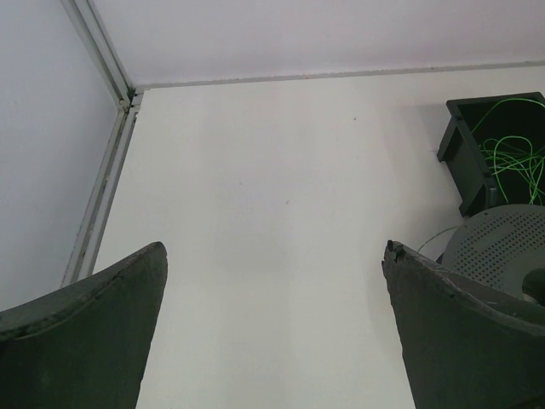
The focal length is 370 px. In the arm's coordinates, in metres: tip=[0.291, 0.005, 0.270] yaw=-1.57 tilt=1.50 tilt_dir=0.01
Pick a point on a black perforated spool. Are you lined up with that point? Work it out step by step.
Black perforated spool: pixel (519, 240)
Spot straight below the gripper: (294, 378)
Error right in the image ≈ 0.227 m
Error up in the image ≈ 0.109 m
Image right, in the arm's axes = (cos(yaw), sin(yaw)) = (cos(-1.57), sin(-1.57)) = (0.001, -1.000)
Image up, in the arm's axes = (-sin(yaw), cos(yaw)) = (1.000, 0.001)
Move = error right × image right + error up × image up = 0.227 × (0.001, -1.000) + 0.109 × (1.000, 0.001) = (0.109, -0.227) m
Target = tip + move = (0.291, 0.005) + (0.109, -0.227) = (0.400, -0.222) m
Distance to move = √(0.109² + (-0.227)²) = 0.252 m
Lined up (within 0.02 m)? 0.252 ≥ 0.02, so no
